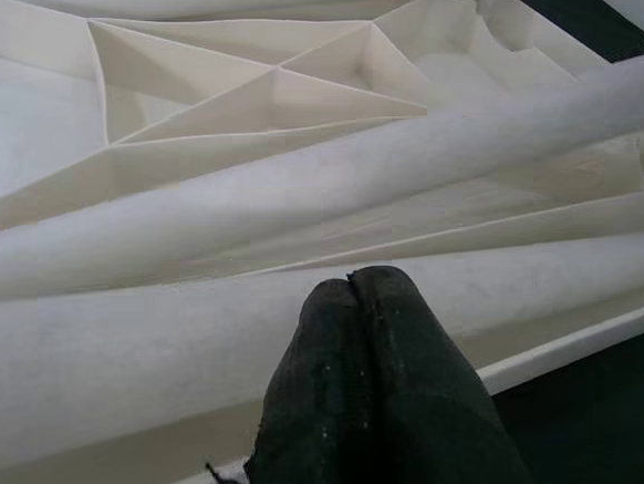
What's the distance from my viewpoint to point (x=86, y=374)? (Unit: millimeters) Approximately 107 millimeters.
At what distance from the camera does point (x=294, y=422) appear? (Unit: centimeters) Approximately 5.9 centimeters.
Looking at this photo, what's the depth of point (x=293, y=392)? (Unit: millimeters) Approximately 63 millimeters.
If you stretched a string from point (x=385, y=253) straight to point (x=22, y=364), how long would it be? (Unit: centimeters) Approximately 11.4 centimeters.
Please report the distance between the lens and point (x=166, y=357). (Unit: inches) Approximately 4.5 inches.
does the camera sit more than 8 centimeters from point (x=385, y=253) Yes.
